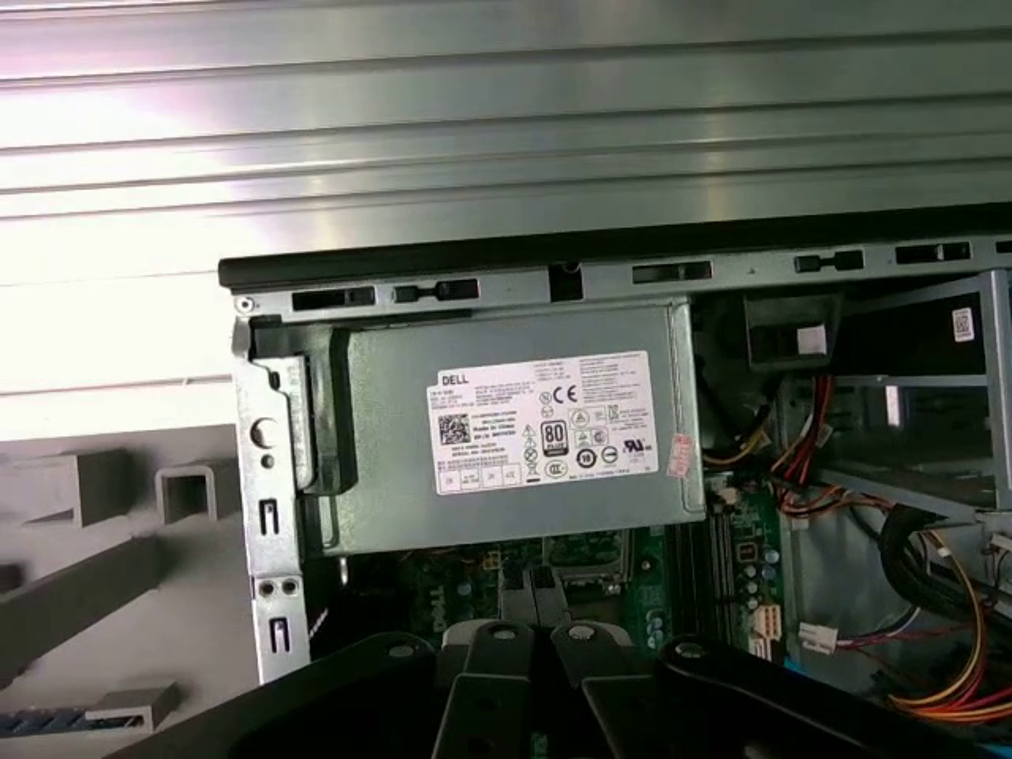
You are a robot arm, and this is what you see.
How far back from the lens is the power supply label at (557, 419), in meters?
~0.217 meters

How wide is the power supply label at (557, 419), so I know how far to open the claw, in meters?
~0.042 meters

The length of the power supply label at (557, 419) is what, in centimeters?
~7.7 centimeters

